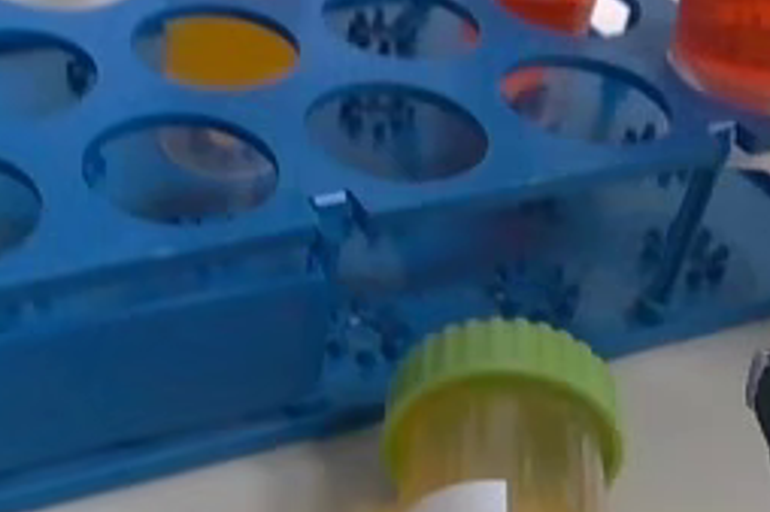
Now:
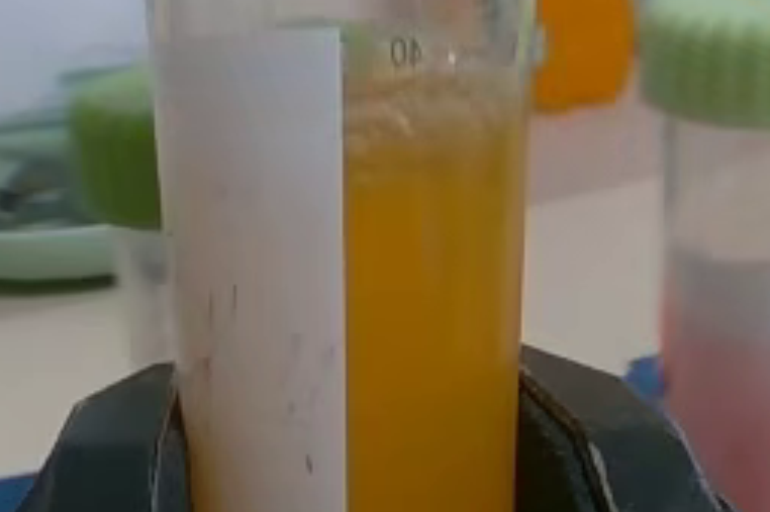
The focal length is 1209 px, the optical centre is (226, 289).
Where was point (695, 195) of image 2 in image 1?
out of view
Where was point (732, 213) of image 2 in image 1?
out of view
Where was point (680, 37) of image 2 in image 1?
out of view
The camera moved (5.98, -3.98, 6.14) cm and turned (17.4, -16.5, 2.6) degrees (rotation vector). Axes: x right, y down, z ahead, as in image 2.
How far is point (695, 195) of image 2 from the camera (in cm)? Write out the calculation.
Match in image 1: out of view, so can't triangulate
Estimated depth ≈ 14.6 cm
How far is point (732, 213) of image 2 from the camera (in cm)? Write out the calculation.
Match in image 1: out of view, so can't triangulate
Estimated depth ≈ 14.4 cm
